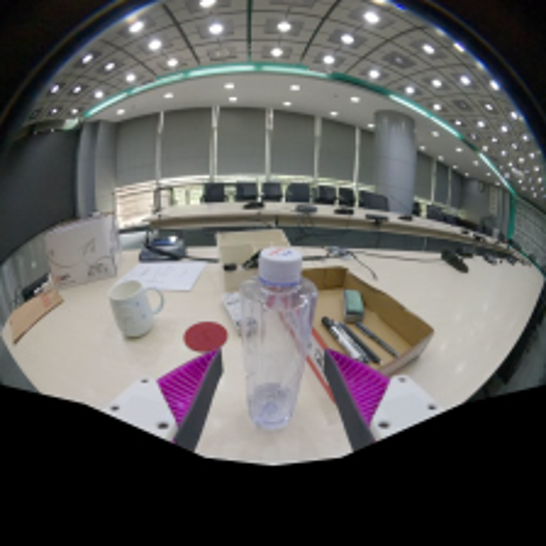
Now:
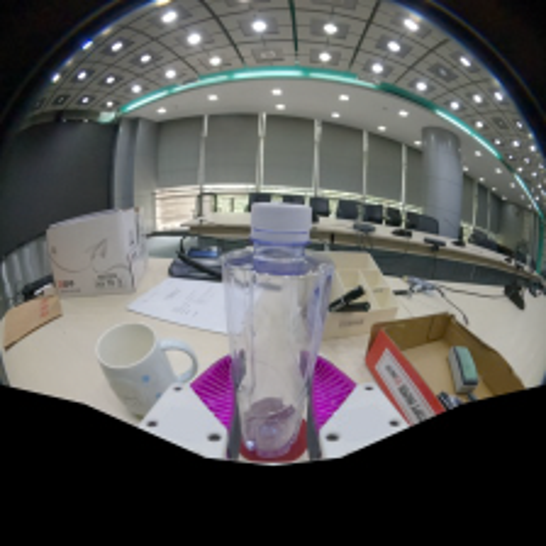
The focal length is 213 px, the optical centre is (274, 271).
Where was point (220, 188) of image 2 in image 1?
[176, 181]
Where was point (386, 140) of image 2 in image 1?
[340, 124]
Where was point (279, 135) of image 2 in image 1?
[232, 126]
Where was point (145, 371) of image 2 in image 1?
[137, 299]
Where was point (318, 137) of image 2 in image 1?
[269, 125]
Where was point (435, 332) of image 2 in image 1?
[331, 281]
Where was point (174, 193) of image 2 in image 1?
[133, 191]
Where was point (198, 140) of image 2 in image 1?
[154, 136]
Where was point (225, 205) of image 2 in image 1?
[181, 198]
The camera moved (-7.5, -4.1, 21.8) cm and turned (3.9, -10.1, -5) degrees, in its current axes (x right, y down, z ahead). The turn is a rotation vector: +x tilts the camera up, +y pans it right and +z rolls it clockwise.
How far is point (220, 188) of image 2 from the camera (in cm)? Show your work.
In image 1: (176, 181)
Lens distortion: too large to triangulate
Depth by eye ≈ 463.8 cm
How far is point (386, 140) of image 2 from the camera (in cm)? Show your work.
In image 1: (340, 124)
Lens distortion: too large to triangulate
Depth by eye ≈ 437.0 cm
